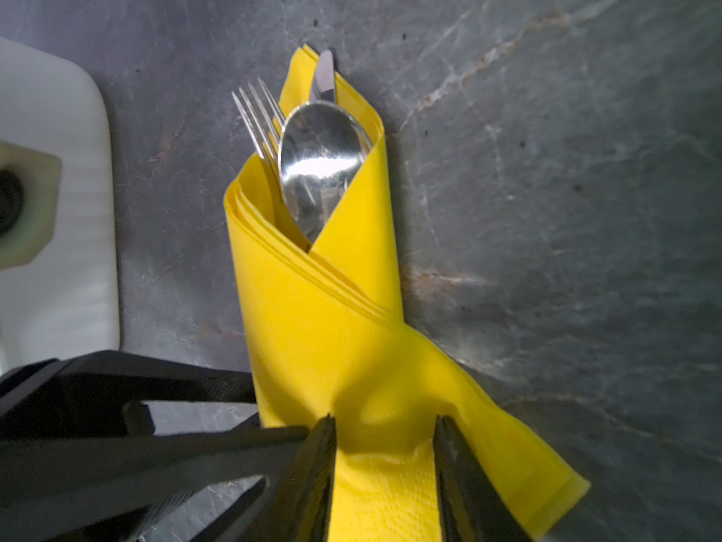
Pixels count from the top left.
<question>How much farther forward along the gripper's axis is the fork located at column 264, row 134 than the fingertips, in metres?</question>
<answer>Around 0.072 metres to go.</answer>
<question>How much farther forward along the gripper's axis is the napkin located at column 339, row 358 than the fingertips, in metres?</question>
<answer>Around 0.010 metres to go.</answer>
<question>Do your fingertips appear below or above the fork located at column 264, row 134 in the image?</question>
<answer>The fingertips appear below the fork located at column 264, row 134 in the image.</answer>
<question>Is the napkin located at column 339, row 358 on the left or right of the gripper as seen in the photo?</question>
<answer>That's left.</answer>
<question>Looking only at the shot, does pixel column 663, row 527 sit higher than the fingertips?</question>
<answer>No.</answer>
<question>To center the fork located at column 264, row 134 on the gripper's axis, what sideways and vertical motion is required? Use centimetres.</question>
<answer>You'd move 4.8 centimetres to the left and 7.5 centimetres up.</answer>
